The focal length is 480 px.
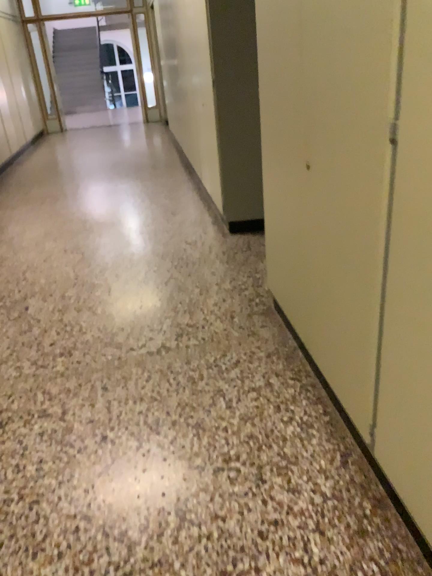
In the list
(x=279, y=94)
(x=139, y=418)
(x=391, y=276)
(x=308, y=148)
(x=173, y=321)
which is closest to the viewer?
(x=391, y=276)

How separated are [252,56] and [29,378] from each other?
8.06 ft

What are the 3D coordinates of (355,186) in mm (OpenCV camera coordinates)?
(404, -273, 1389)

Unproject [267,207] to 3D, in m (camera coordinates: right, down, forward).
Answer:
(0.24, -0.34, 2.20)

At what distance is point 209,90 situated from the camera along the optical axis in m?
3.66

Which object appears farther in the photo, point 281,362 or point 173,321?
point 173,321

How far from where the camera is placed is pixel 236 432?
6.28 feet

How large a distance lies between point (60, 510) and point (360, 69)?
5.44 feet

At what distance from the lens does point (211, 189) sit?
4.18 metres

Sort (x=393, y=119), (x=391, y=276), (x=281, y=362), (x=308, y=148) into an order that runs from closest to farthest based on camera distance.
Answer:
(x=393, y=119)
(x=391, y=276)
(x=308, y=148)
(x=281, y=362)

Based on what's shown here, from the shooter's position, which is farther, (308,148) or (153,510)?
(308,148)

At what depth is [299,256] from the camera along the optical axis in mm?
2059

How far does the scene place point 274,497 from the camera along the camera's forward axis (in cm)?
162

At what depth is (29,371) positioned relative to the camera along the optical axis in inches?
96.4

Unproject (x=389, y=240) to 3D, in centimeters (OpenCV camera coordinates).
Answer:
(45, -10, 124)

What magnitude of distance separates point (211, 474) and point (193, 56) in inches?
149

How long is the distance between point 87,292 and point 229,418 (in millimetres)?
1604

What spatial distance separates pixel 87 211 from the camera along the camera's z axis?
4.91 m

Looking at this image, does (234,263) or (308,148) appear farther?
(234,263)

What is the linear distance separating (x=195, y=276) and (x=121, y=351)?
91 centimetres

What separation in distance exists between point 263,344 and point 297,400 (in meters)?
0.46

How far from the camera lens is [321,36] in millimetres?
1476

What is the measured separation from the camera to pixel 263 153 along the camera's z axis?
83.0 inches
